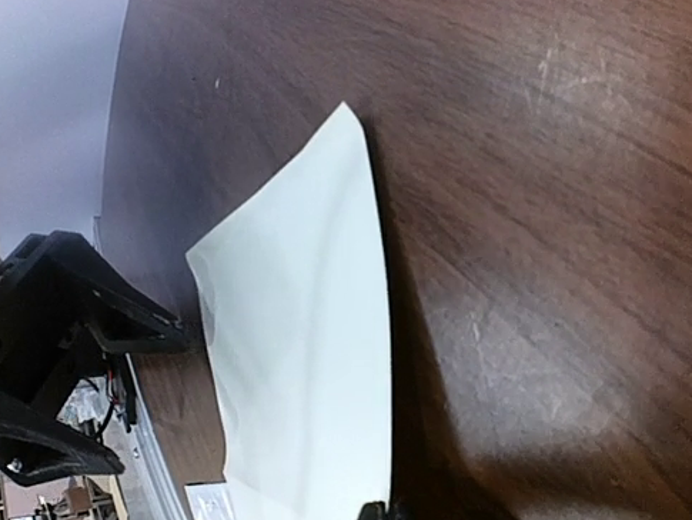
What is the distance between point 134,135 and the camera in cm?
35.3

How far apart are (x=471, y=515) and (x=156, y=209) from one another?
263 millimetres

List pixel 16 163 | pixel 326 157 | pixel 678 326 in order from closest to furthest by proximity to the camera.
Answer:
pixel 678 326, pixel 326 157, pixel 16 163

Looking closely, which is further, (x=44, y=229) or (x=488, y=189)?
(x=44, y=229)

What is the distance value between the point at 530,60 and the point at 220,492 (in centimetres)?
23.2

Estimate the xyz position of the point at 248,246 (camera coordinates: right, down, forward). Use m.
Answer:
(-0.033, -0.005, 0.162)

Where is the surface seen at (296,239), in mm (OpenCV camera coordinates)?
(-14, -6, 135)

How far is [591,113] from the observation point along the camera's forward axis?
67 mm

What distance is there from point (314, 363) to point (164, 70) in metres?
0.233

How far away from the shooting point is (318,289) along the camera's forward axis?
4.92 inches

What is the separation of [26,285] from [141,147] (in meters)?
0.172

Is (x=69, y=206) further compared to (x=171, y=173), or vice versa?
(x=69, y=206)

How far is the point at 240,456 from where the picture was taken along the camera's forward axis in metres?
0.181

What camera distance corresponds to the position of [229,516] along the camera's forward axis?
21.7 cm

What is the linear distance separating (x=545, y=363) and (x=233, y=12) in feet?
0.592

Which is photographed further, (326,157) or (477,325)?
(326,157)

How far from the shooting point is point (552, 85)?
72 mm

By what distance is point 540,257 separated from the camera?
7.7 centimetres

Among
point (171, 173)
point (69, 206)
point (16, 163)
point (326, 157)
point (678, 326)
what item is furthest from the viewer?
point (69, 206)

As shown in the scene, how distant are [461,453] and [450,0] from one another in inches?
3.69

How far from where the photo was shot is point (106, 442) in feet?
2.106

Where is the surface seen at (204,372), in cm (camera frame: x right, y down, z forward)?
(-6.8, 5.3, 22.3)

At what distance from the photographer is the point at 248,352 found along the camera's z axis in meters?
0.168
